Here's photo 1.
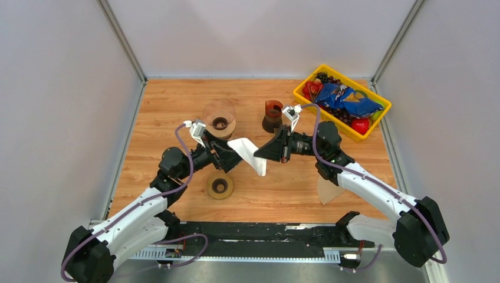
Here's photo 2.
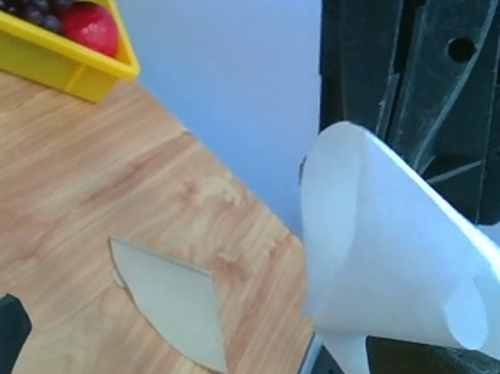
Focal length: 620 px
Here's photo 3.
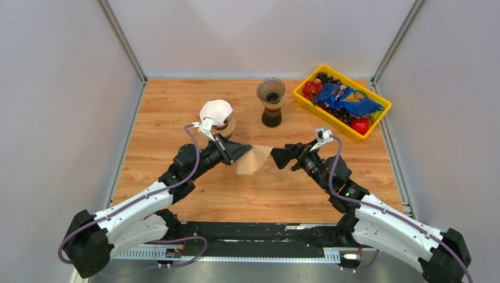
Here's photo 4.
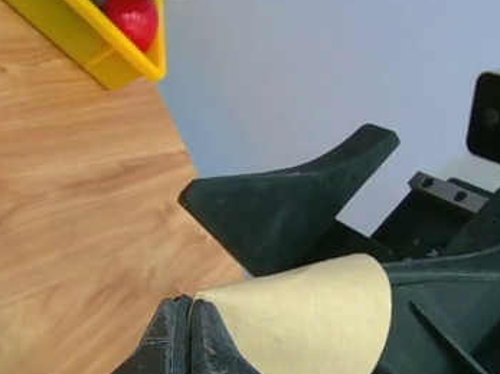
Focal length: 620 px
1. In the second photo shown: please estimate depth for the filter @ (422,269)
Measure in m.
Around 0.120 meters.
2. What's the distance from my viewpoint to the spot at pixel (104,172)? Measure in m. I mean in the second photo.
Around 0.609 meters.
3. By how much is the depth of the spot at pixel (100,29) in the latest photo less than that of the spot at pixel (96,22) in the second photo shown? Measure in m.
0.088 meters.
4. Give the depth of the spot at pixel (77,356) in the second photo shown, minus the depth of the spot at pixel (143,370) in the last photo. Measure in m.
0.339 meters.
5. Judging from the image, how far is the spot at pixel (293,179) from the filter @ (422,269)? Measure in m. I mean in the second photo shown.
Around 0.716 meters.
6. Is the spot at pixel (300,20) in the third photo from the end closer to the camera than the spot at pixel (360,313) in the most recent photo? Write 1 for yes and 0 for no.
0
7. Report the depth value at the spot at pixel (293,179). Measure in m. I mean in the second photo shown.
Around 0.835 meters.
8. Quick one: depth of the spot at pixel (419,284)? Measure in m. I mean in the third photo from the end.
Around 0.120 meters.
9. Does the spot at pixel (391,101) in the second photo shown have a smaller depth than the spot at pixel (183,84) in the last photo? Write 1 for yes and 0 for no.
1
